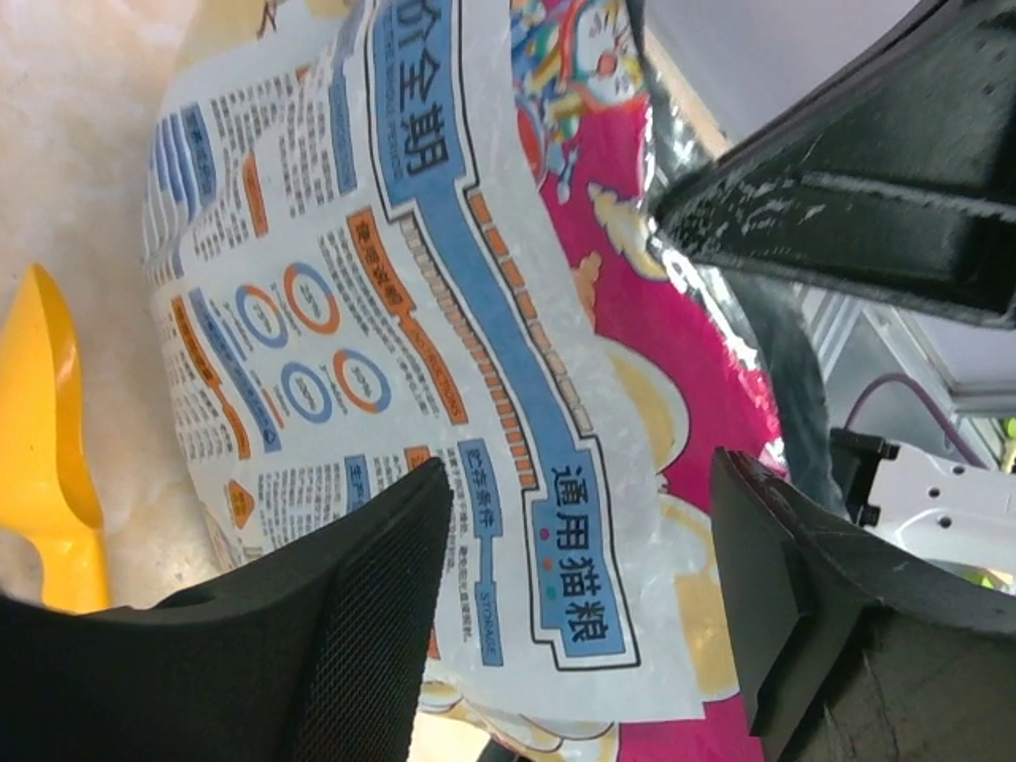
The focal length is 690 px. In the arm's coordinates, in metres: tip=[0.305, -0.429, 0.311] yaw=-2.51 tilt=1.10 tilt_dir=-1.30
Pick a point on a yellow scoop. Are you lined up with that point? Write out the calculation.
Yellow scoop: at (23, 475)
Going straight down, the gripper lands at: (301, 464)
Error right in the image ≈ -0.120 m
Error up in the image ≈ -0.004 m
Image right, in the arm's axes = (cos(yaw), sin(yaw)) = (cos(-2.51), sin(-2.51)) = (-0.807, -0.590)
Image up, in the arm's axes = (-sin(yaw), cos(yaw)) = (0.590, -0.807)
Move = error right · image right + error up · image up = -0.120 · (-0.807, -0.590) + (-0.004) · (0.590, -0.807) = (0.094, 0.074) m
Goal = tip + move = (0.305, -0.429) + (0.094, 0.074) = (0.399, -0.355) m
Distance to move = √(0.094² + 0.074²) = 0.120 m
Lined up (within 0.02 m)? 0.120 ≥ 0.02, so no
